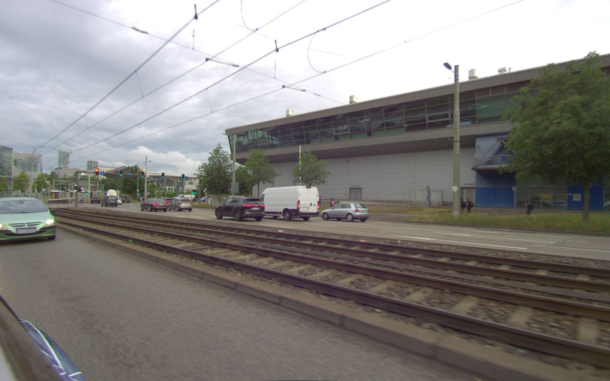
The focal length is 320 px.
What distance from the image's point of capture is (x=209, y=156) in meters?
53.5

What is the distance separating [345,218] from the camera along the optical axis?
77.6ft

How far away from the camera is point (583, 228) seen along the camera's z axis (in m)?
17.5

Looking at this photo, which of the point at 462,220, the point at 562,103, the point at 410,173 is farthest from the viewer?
the point at 410,173

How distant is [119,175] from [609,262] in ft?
186

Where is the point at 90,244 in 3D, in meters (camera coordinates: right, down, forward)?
(-6.70, 1.71, 10.10)

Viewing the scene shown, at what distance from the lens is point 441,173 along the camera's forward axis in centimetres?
4537

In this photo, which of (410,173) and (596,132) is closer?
(596,132)

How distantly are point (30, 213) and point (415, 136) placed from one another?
41.9 m

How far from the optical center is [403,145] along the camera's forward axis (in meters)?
45.6

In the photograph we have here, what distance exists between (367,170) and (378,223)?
3070 centimetres

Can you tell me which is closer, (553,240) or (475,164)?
(553,240)

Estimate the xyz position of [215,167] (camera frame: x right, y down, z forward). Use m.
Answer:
(-14.12, -3.60, 52.55)

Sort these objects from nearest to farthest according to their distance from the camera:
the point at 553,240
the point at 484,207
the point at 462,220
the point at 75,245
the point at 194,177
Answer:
the point at 75,245
the point at 553,240
the point at 462,220
the point at 484,207
the point at 194,177

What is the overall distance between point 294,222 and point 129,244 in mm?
12989

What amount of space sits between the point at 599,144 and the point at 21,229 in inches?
1203

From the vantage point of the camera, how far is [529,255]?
24.8 ft

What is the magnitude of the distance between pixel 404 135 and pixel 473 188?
11426 millimetres

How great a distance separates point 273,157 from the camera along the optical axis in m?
61.3

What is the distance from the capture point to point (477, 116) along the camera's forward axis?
38.7 meters

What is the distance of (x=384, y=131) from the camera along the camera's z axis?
46534 mm

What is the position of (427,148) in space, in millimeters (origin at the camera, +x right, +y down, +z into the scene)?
(18068, -5671, 45116)

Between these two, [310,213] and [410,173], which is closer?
[310,213]
